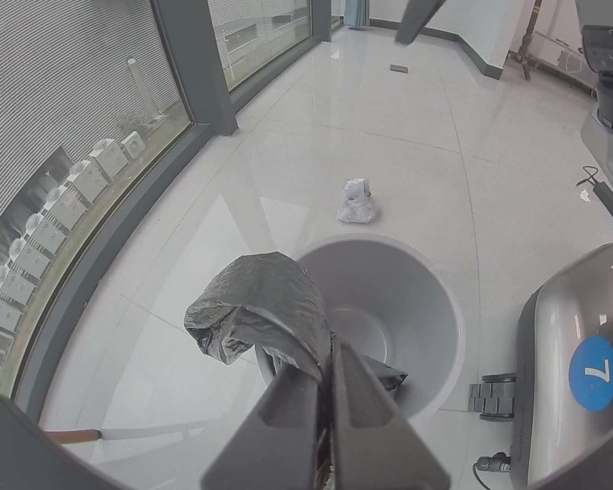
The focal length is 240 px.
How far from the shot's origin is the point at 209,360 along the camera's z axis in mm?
437

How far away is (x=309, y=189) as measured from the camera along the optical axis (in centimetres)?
65.4

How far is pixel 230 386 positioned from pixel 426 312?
372mm

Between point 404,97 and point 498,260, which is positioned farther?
point 404,97

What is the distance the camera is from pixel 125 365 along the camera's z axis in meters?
0.423

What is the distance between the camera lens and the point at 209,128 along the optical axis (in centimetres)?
76.9

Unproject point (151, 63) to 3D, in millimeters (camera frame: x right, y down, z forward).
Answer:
(-493, -546, 530)

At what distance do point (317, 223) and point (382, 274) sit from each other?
30.0cm

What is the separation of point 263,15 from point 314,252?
136.1 centimetres

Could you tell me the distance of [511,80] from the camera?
1.167m

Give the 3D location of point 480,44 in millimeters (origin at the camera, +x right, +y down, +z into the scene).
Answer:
(1365, -1533, 1169)

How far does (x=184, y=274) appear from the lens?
0.535 m

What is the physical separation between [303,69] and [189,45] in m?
0.787

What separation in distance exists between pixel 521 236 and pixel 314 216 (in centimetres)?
60.4

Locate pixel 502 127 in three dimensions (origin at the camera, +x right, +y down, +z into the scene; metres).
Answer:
(0.915, -0.524, 0.806)

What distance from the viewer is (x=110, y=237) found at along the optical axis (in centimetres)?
53.0

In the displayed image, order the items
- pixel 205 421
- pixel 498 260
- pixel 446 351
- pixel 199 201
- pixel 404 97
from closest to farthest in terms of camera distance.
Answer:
pixel 446 351 → pixel 205 421 → pixel 498 260 → pixel 199 201 → pixel 404 97

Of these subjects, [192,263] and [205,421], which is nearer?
[205,421]

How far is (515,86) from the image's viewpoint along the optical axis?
43.54 inches

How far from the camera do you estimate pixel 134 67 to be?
0.486 metres

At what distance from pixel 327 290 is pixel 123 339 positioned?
483 millimetres

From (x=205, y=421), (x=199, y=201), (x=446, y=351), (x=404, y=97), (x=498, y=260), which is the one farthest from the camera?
(x=404, y=97)

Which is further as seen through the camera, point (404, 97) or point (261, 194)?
point (404, 97)
